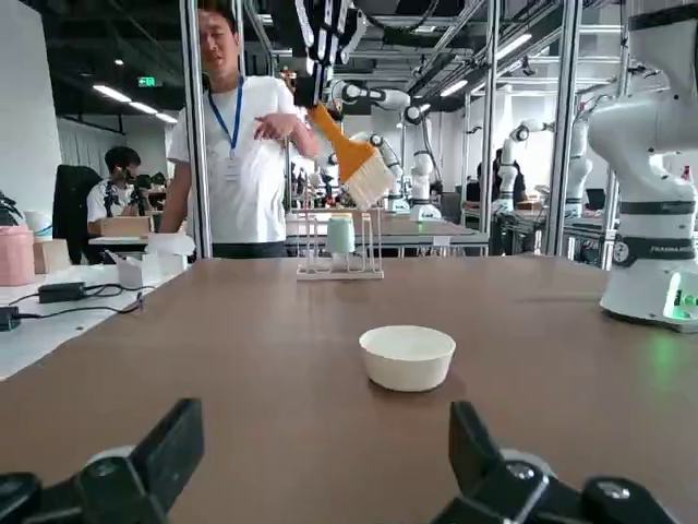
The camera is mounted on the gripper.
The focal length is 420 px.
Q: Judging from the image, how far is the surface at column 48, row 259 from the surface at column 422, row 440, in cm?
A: About 128.7 cm
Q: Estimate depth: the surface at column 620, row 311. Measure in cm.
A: About 74.6 cm
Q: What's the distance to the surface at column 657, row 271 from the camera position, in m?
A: About 0.700 m
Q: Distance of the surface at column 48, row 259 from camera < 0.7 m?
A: No
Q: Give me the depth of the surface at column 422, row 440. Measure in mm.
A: About 401 mm
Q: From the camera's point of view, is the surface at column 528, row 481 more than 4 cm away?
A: Yes
